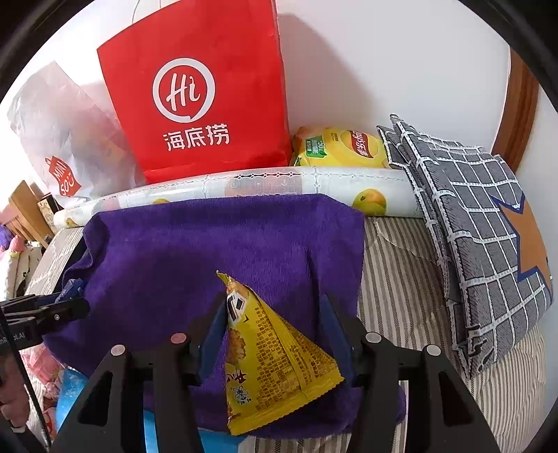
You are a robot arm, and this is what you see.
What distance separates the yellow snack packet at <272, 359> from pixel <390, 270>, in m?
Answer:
0.153 metres
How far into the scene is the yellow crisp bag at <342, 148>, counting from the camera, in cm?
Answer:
26.8 centimetres
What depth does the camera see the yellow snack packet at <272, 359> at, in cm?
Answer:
10.2 centimetres
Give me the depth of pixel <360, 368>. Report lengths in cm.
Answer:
6.1 centimetres
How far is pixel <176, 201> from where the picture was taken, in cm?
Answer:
23.2 centimetres
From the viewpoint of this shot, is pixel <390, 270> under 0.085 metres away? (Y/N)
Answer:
N
